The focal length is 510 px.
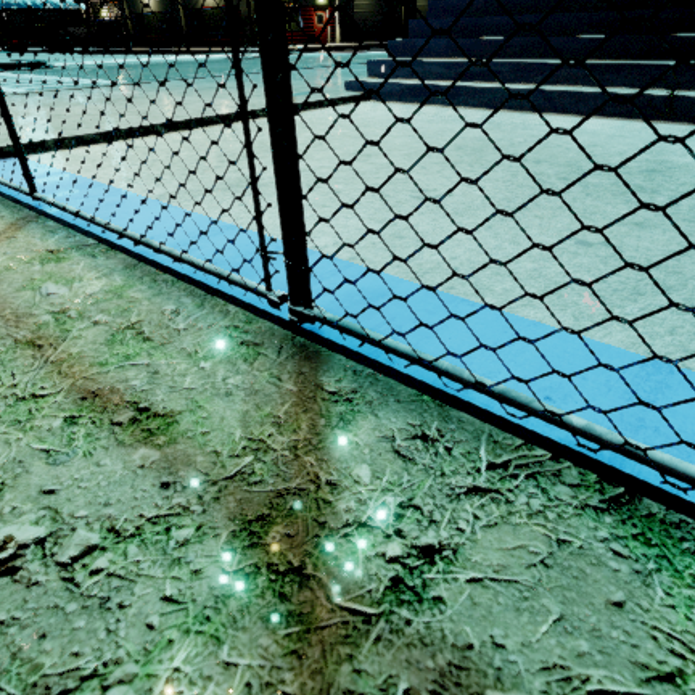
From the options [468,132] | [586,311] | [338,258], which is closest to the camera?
[586,311]

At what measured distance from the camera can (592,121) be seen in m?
4.97

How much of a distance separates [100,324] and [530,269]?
163 centimetres

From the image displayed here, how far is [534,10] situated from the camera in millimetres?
6956

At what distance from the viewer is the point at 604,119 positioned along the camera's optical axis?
503 cm

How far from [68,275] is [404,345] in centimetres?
163

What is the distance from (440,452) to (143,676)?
0.72m

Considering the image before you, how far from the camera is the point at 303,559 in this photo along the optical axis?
3.34 feet

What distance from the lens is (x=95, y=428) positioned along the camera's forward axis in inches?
54.8

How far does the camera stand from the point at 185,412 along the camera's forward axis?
1.43m

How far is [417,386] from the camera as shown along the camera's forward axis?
1440 mm

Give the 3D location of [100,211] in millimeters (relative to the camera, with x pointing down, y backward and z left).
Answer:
(-769, -2943, 1377)

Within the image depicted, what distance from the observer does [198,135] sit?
5017 millimetres

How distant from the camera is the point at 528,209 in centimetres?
265

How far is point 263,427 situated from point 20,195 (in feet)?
9.59

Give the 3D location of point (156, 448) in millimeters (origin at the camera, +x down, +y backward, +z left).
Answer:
(247, -1315, 469)

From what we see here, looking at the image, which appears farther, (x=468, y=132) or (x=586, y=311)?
(x=468, y=132)

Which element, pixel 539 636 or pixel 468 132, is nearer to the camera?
pixel 539 636

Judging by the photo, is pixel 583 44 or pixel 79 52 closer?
pixel 583 44

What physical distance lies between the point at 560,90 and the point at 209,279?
16.5 feet

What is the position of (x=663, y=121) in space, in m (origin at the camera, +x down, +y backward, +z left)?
(-2.23, -4.83, -3.12)

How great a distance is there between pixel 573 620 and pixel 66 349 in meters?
1.64

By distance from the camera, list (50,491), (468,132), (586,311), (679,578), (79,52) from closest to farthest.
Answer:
(679,578) < (50,491) < (586,311) < (468,132) < (79,52)
